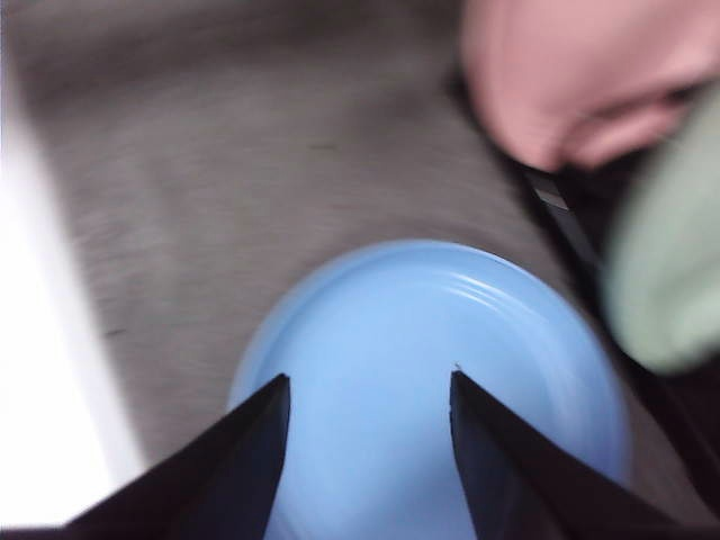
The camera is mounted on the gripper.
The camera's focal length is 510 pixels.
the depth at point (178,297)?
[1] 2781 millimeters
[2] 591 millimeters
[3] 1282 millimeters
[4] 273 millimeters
4
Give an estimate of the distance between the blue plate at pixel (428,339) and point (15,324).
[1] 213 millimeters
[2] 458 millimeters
1
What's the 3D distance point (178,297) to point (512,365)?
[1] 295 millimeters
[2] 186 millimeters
2
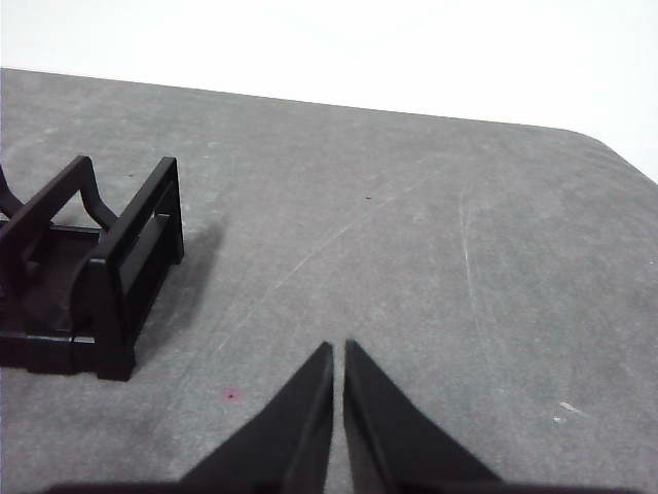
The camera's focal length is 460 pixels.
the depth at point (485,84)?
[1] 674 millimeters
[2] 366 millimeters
1
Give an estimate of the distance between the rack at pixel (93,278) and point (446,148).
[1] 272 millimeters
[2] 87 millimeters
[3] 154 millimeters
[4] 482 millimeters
4
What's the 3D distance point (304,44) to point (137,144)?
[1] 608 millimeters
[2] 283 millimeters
2
